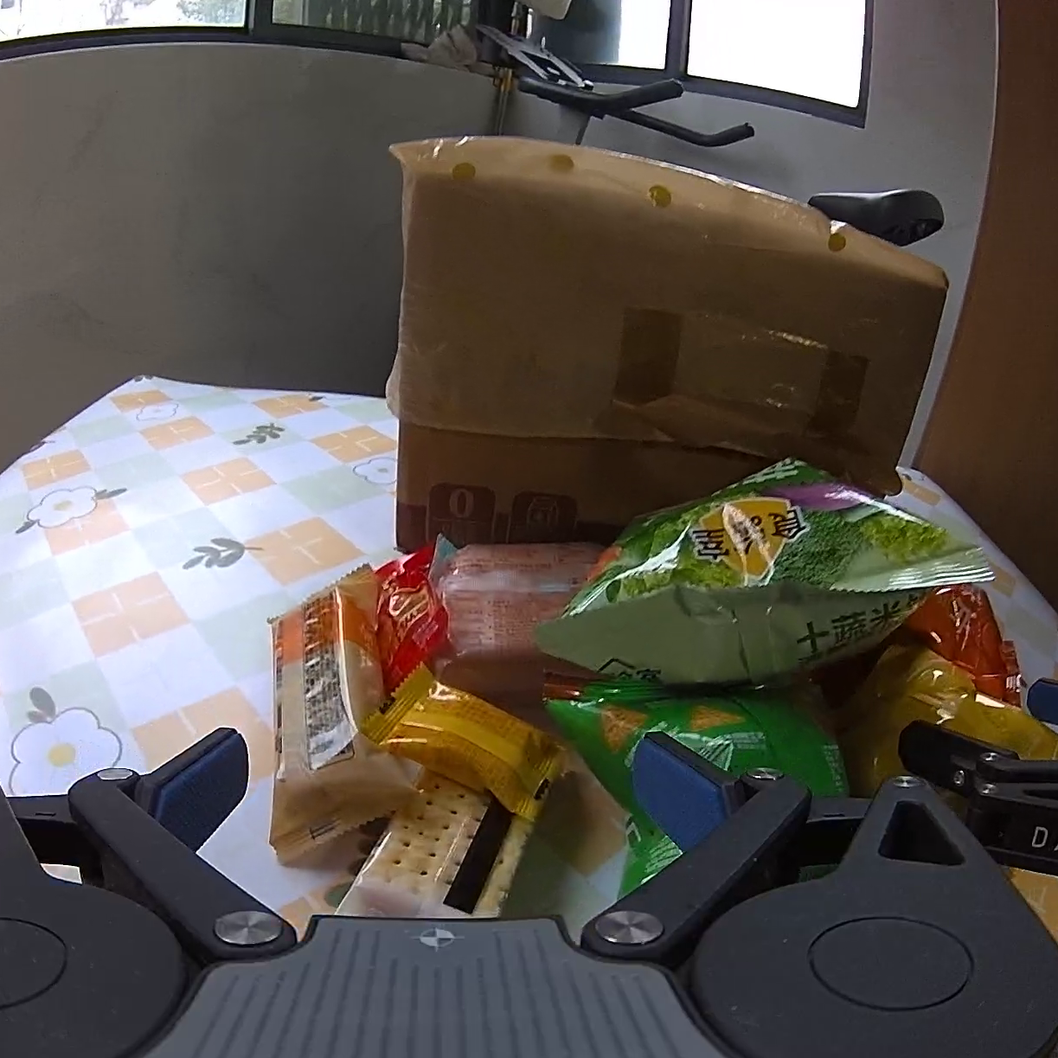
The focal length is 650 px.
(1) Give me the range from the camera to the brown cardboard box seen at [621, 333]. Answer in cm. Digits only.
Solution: 27.9
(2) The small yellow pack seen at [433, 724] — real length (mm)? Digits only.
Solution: 68
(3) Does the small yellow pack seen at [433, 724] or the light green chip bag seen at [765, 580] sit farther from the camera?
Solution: small yellow pack
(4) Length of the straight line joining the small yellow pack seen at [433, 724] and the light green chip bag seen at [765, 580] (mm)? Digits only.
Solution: 125
